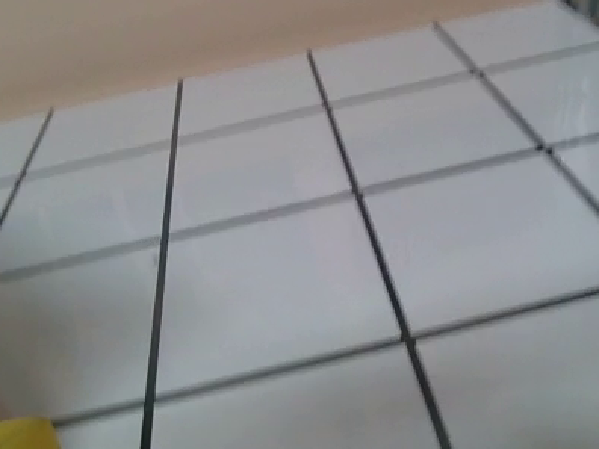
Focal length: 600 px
Q1. In this picture, how far from the camera is pixel <251, 14>? Roughly is fine. Say it as you would aloud.
A1. forty-eight centimetres

Q2. please estimate depth for pixel <430, 12>
Roughly is fine. Say it as you would aloud.
A2. forty-nine centimetres

Q3. Pixel <315, 425> or pixel <24, 207>: which one is nearer the camera?
A3. pixel <315, 425>

Q4. Quick one: depth of pixel <251, 154>? Roughly is fine. Say it as you would aloud.
A4. thirty-six centimetres

Q5. how far away is pixel <55, 2> from the camera in this shot
Roughly is fine. Say it as you would aloud.
A5. forty-six centimetres

